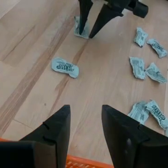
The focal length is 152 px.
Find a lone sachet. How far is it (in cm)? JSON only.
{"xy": [66, 67], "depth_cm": 28.5}
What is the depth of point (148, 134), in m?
0.064
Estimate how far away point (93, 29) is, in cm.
32.2
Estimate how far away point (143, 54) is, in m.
0.345
